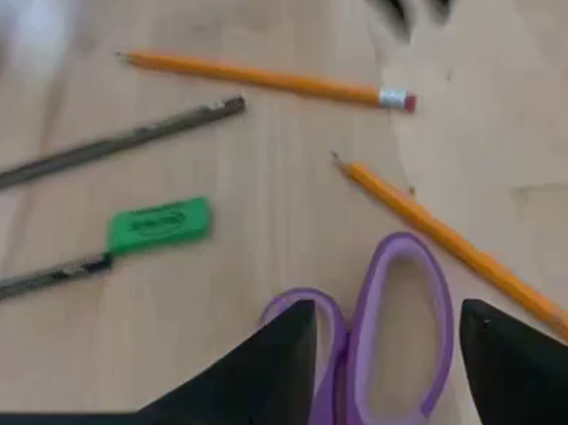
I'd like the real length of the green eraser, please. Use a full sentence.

At full length, the green eraser measures close to 1.9 inches.

